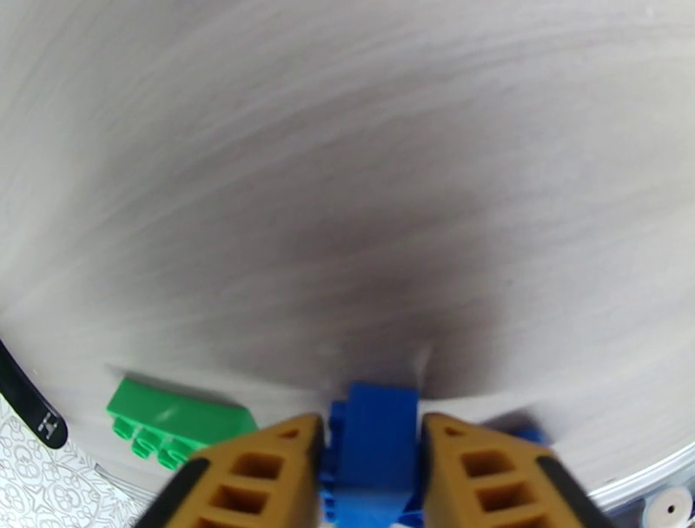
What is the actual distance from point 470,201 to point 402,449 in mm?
59

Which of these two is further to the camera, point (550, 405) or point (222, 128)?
point (550, 405)

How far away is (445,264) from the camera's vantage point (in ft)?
0.24

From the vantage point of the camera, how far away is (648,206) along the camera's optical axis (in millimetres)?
60

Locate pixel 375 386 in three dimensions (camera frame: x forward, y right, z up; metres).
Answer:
(0.096, 0.003, -0.037)

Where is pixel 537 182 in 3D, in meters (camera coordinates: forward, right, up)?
(0.062, 0.033, 0.013)

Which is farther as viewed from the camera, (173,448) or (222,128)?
(173,448)

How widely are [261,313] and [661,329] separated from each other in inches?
4.55

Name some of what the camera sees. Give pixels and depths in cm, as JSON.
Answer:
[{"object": "blue brick", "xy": [373, 416], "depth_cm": 8.6}, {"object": "green brick", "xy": [177, 419], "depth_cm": 10.8}]

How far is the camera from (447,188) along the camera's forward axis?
6.5 centimetres

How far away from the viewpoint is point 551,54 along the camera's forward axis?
4.9 centimetres

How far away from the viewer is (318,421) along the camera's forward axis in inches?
3.24

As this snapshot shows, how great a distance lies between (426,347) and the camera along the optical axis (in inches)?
3.43

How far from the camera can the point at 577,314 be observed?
7.7cm

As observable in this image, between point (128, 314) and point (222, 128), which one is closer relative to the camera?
point (222, 128)

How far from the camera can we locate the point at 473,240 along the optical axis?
70 millimetres

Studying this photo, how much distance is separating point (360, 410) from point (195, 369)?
5.7 cm

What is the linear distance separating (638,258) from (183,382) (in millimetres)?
143
